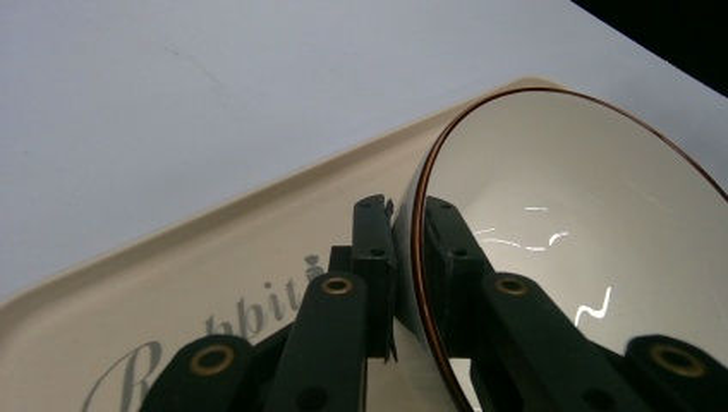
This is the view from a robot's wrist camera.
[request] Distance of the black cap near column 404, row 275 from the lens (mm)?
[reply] Black cap not visible
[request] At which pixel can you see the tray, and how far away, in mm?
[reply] column 198, row 284, 157 millimeters
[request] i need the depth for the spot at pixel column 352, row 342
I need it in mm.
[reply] 55 millimeters
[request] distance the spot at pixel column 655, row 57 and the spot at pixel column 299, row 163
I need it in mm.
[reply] 421 millimeters
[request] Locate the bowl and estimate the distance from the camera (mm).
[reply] column 584, row 224, 143 millimeters
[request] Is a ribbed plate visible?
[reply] No
